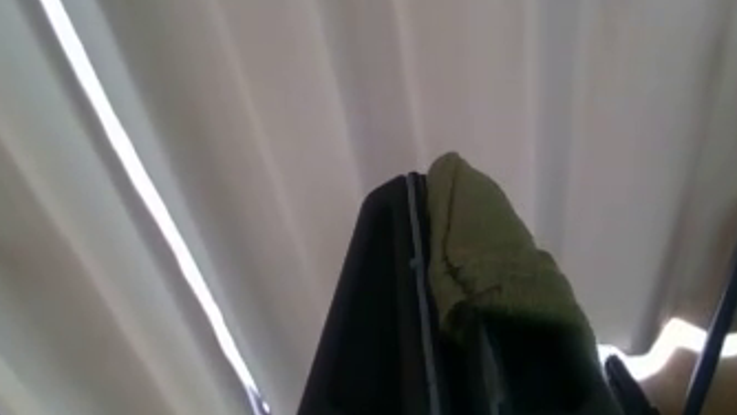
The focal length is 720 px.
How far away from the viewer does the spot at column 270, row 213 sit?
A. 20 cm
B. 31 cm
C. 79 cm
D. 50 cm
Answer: C. 79 cm
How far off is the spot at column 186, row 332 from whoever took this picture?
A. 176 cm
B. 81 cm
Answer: B. 81 cm
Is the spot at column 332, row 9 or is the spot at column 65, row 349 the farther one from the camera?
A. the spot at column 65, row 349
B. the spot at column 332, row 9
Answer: A. the spot at column 65, row 349
